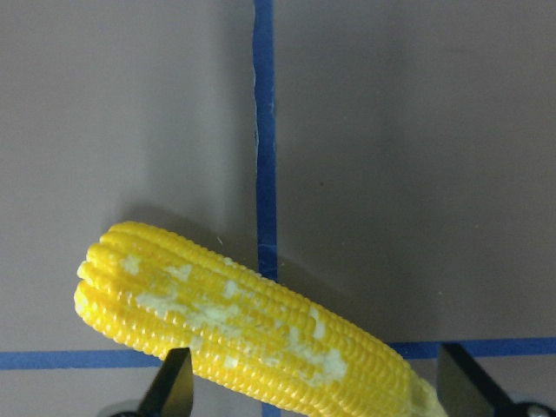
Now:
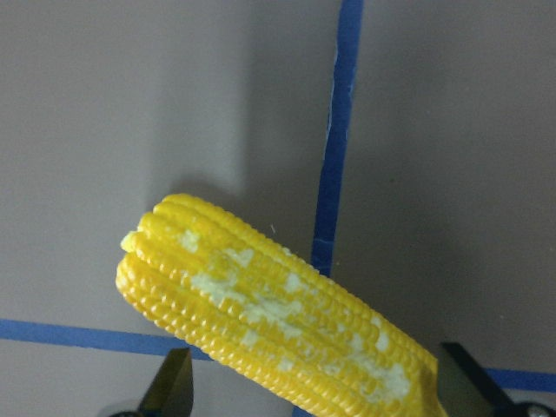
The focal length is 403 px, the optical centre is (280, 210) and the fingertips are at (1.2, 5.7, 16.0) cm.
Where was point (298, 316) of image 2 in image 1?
[236, 318]
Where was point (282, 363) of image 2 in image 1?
[228, 361]
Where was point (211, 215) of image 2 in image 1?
[152, 238]
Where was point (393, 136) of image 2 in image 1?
[316, 144]
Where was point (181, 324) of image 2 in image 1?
[134, 338]
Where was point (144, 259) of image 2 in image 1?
[93, 285]
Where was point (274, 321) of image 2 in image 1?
[215, 325]
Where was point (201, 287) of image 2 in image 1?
[147, 303]
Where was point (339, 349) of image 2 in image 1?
[277, 342]
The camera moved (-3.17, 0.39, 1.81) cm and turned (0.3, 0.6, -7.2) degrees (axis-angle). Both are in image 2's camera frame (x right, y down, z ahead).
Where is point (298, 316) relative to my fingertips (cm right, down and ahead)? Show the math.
Same point in image 1: (236, 318)
Lens distortion: small
Without the rotation = (236, 318) rotated by (-0.3, -0.6, 7.2) degrees = (218, 314)
Disparity in x = 218 - 298 = -80 px
Pixels from centre = 218 - 280 = -62 px
Depth = (focal length × move right - pixels from centre × move ahead) / disparity = (403 × (-3.17) - (-62) × 1.81) / (-80) = (-1277.51 - (-112.22)) / (-80) = -1165.29 / (-80) = 14.6 cm
Right of the camera = (x - centre x) × depth / focal length = (298 - 280) × 14.6 / 403 = 0.7 cm
Down from the camera = (y - centre y) × depth / focal length = (316 - 210) × 14.6 / 403 = 3.8 cm
From the fingertips = (right, down, depth) - fingertips = (0.7, 3.8, 14.6) - (1.2, 5.7, 16.0) = (-0.5, -1.9, -1.4) cm
Between the fingers? no
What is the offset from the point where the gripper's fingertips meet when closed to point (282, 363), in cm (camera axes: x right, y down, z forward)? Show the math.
Same point in image 1: (228, 361)
Lens distortion: small
Without the rotation = (228, 361) rotated by (-0.3, -0.6, 7.2) degrees = (205, 356)
Disparity in x = 205 - 282 = -77 px
Pixels from centre = 205 - 280 = -75 px
Depth = (focal length × move right - pixels from centre × move ahead) / disparity = (403 × (-3.17) - (-75) × 1.81) / (-77) = (-1277.51 - (-135.75)) / (-77) = -1141.76 / (-77) = 14.8 cm
Right of the camera = (x - centre x) × depth / focal length = (282 - 280) × 14.8 / 403 = 0.1 cm
Down from the camera = (y - centre y) × depth / focal length = (363 - 210) × 14.8 / 403 = 5.6 cm
From the fingertips = (right, down, depth) - fingertips = (0.1, 5.6, 14.8) - (1.2, 5.7, 16.0) = (-1.1, -0.1, -1.2) cm
Between the fingers? yes
